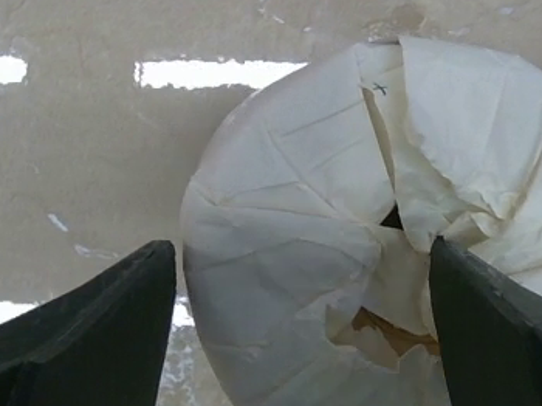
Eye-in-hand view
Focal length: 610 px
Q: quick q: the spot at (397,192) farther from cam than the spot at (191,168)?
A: no
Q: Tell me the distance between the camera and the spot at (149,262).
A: It's about 5 inches away.
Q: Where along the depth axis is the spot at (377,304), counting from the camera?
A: About 6 inches.
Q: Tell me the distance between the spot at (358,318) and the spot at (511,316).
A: Somewhere around 2 inches.
